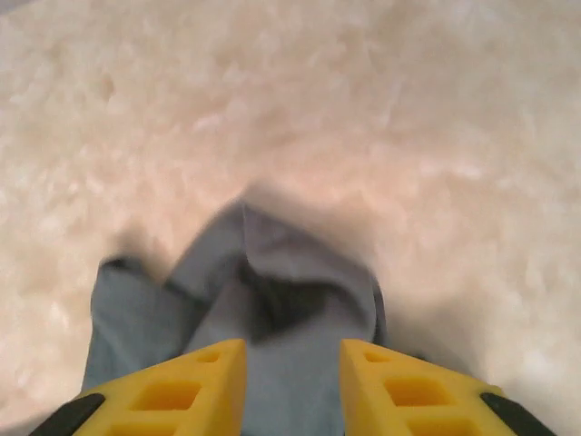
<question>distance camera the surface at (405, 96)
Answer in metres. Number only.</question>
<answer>0.205</answer>
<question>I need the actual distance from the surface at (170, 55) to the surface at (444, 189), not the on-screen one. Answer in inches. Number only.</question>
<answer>7.3</answer>
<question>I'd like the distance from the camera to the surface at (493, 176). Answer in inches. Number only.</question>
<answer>7.6</answer>
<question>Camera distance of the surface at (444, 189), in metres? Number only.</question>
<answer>0.196</answer>
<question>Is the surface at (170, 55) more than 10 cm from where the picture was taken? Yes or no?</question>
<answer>yes</answer>
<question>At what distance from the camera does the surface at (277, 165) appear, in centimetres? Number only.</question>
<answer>21.0</answer>
